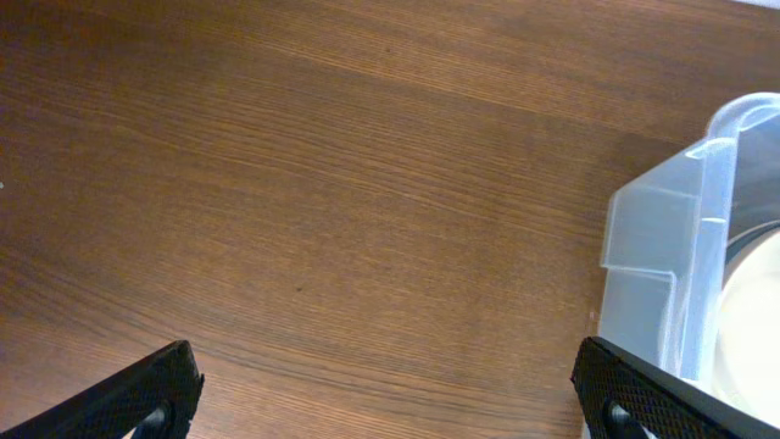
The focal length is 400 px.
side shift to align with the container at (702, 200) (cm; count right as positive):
16
